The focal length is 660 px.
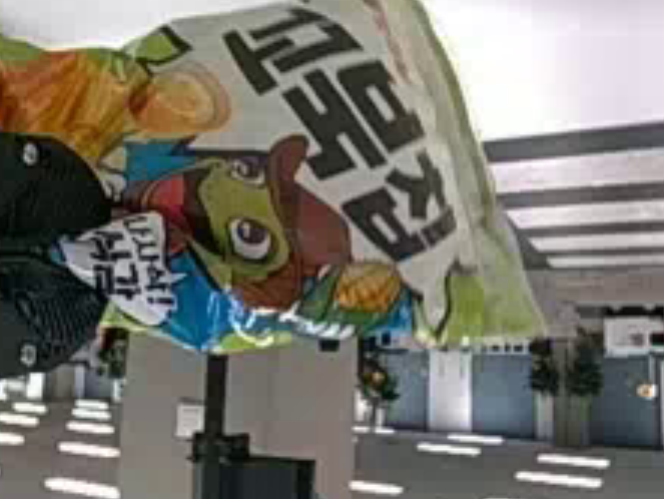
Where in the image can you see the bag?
(313, 175)

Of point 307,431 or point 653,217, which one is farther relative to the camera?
point 653,217

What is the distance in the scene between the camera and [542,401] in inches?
516.30

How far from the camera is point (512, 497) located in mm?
8380

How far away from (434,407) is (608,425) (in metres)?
3.36

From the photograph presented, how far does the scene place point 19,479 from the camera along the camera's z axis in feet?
26.36

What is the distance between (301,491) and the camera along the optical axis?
5.143ft

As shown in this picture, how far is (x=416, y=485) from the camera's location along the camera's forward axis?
8.98m

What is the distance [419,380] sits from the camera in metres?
13.96

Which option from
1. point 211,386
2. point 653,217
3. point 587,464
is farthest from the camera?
point 587,464

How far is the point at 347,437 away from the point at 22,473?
7.00 metres

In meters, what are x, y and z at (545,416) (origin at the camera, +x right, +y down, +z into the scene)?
(4.212, 3.310, 13.020)

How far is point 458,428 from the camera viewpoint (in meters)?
13.50

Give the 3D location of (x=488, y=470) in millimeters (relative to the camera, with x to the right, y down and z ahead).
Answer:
(2455, 3491, 10346)

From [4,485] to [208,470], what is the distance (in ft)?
24.56

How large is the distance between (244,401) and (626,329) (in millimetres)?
7202

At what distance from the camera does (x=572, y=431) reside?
12.81 meters
